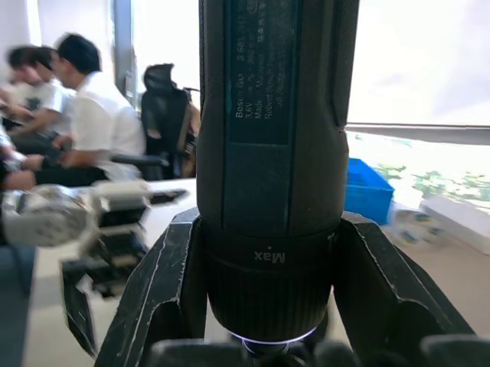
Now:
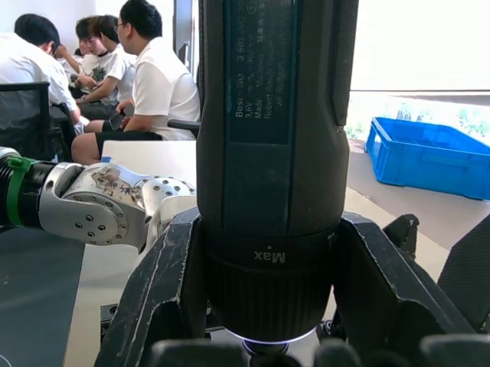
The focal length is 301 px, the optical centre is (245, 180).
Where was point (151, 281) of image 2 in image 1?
on the gripper
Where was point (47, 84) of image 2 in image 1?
out of view
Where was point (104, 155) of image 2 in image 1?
hidden
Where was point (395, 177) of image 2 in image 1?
hidden
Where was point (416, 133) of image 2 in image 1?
hidden
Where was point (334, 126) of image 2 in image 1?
on the gripper
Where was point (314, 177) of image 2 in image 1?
on the gripper
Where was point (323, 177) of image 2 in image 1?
on the gripper
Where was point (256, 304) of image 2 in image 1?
on the gripper
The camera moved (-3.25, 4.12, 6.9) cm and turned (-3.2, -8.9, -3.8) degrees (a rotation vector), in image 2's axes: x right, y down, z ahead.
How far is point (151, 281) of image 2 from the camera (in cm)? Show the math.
Same point in image 1: it moves with the camera, so can't triangulate
Estimated depth: about 6.1 cm
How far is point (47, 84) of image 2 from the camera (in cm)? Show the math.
Same point in image 1: out of view, so can't triangulate
Estimated depth: about 110.2 cm
